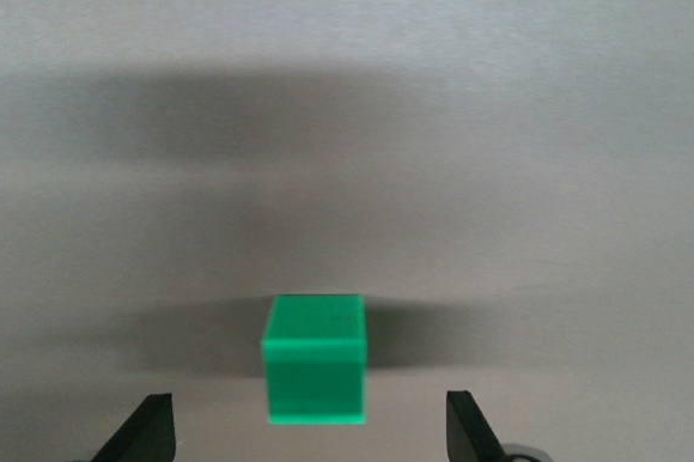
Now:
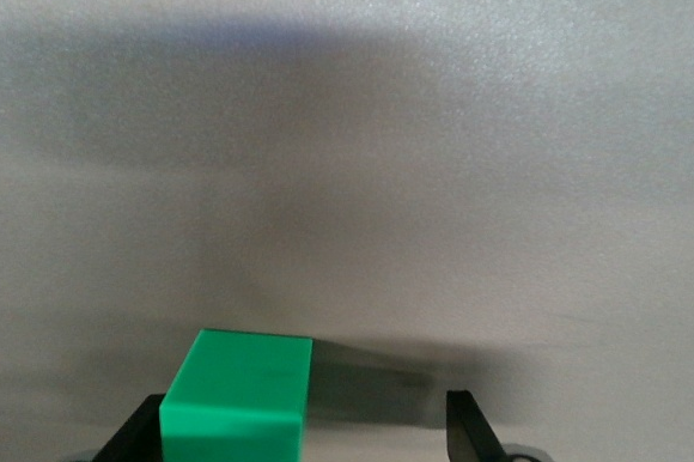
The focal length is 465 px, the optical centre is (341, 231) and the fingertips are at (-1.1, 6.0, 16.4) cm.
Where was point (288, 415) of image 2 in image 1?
[355, 340]
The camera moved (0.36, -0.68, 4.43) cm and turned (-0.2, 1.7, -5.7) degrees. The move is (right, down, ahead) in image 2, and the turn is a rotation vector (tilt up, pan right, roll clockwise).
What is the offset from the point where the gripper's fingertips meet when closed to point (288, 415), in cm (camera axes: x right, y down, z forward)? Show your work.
Same point in image 1: (355, 340)
Lens distortion: small
Corrected for the turn = (355, 340) rotated by (0.2, -1.7, 5.7) degrees = (330, 338)
Parallax in y = 338 - 415 = -77 px
Pixels from centre = 338 - 231 = 107 px
Depth = (focal length * move down - pixels from centre * move ahead) / parallax = (465 * (-0.68) - 107 * 4.43) / (-77) = (-316.2 - 474.01) / (-77) = -790.21 / (-77) = 10.3 cm
Right of the camera = (x - centre x) * depth / focal length = (288 - 341) * 10.3 / 465 = -1.2 cm
Down from the camera = (y - centre y) * depth / focal length = (415 - 231) * 10.3 / 465 = 4.1 cm
From the fingertips = (right, down, depth) - fingertips = (-1.2, 4.1, 10.3) - (-1.1, 6.0, 16.4) = (-0.1, -1.9, -6.1) cm
Between the fingers? no
